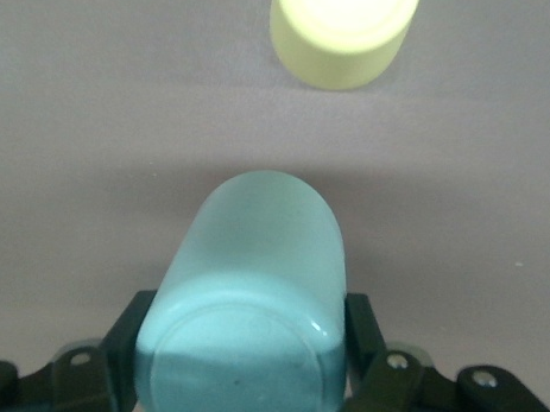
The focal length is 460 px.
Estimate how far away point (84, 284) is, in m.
0.276
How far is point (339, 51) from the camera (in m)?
0.186
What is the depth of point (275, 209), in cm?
16.1
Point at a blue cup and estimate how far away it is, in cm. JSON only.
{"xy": [239, 350], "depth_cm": 11.4}
